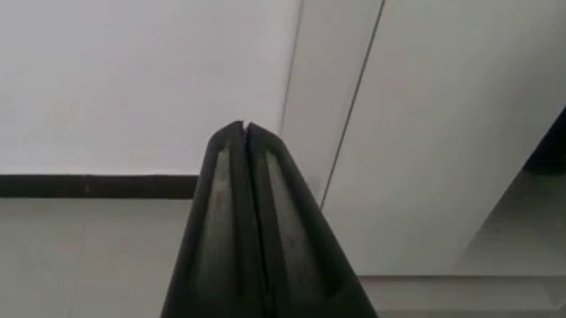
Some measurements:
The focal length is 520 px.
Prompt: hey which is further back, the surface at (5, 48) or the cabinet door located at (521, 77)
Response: surface at (5, 48)

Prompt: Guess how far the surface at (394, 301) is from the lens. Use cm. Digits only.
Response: 95.2

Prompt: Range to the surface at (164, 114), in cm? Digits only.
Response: 88.2

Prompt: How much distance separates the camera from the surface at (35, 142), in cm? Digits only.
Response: 89.2

